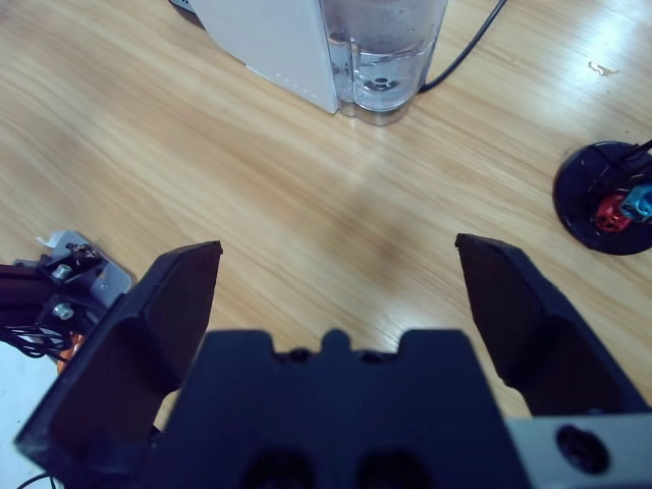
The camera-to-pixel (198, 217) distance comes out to 34cm.
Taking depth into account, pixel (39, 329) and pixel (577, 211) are 53cm apart.
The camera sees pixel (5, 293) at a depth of 26cm.
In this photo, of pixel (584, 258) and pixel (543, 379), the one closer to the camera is pixel (543, 379).
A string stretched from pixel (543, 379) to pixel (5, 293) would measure 39cm.
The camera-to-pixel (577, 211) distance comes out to 28cm.
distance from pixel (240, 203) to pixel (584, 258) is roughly 35cm
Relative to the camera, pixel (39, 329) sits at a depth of 29cm.
